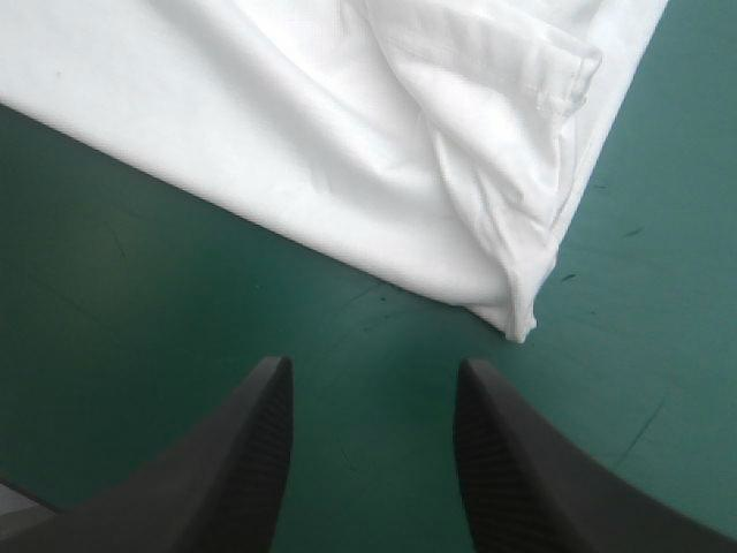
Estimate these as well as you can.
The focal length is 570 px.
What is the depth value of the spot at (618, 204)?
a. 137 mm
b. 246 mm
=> b. 246 mm
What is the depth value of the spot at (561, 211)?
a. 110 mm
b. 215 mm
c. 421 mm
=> b. 215 mm
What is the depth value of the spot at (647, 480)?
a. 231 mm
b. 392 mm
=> a. 231 mm
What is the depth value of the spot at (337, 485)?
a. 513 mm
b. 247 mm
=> b. 247 mm
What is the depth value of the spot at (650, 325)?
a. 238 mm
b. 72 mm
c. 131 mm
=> a. 238 mm
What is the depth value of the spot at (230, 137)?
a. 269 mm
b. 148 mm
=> a. 269 mm
